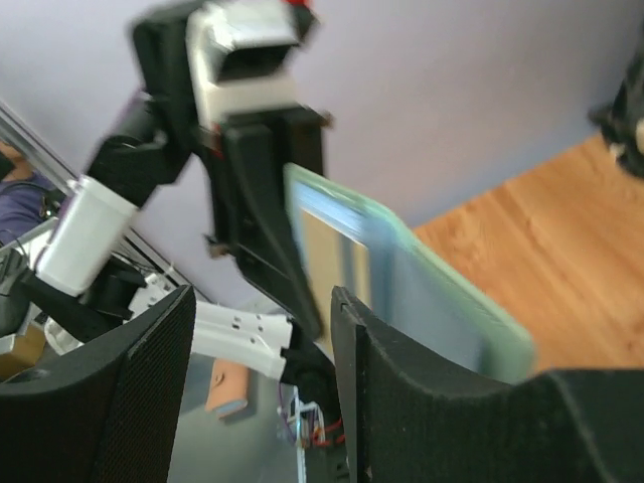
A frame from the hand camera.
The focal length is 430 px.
The point @ 452,307 is how far from the camera?
Around 5.9 inches.
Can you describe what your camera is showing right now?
My two dark gripper fingers are at the bottom of a tilted, partly blurry view. Beyond them is a black and white robot arm next to a pale green, box-like object, with a wood-grain surface to the right and a plain pale wall behind. Part of a person is visible at the left edge, and some loose wires hang lower down.
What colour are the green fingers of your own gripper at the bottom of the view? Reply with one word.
Black
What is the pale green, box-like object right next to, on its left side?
The other robot arm's black end
